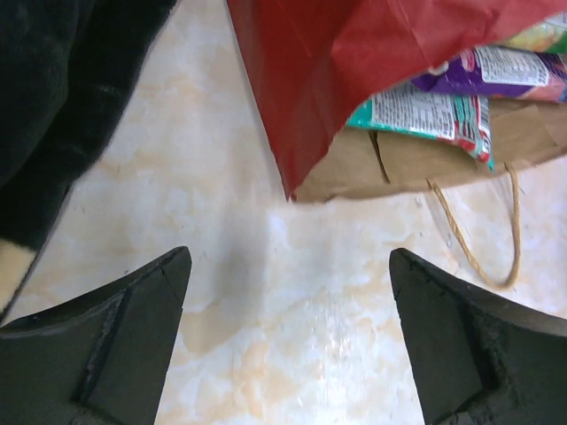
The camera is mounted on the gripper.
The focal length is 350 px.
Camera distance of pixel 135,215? 0.210 meters, roughly.
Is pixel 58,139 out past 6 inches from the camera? Yep.
